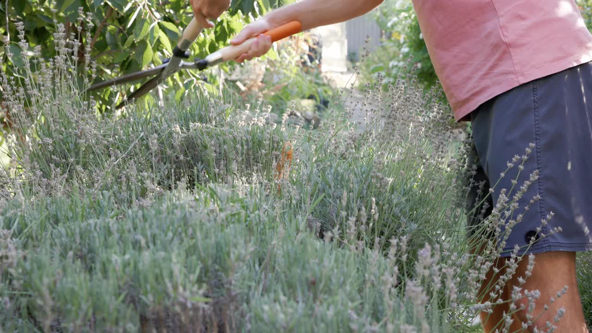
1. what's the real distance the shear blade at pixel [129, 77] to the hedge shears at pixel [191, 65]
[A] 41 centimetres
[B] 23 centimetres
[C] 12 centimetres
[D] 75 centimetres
[B] 23 centimetres
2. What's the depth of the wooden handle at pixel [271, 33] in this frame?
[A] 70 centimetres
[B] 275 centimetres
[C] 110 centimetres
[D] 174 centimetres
[D] 174 centimetres
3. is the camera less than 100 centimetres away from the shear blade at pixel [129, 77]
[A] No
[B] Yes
[A] No
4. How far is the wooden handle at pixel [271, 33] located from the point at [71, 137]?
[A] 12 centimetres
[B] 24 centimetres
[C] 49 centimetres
[C] 49 centimetres
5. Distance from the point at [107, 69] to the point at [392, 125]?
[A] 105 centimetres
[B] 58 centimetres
[A] 105 centimetres
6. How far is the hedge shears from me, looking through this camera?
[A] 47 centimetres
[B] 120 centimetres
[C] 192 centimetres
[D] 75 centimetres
[C] 192 centimetres
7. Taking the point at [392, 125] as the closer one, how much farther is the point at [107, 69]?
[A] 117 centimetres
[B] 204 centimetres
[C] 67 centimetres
[C] 67 centimetres
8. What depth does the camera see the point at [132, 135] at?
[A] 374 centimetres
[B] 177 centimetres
[B] 177 centimetres
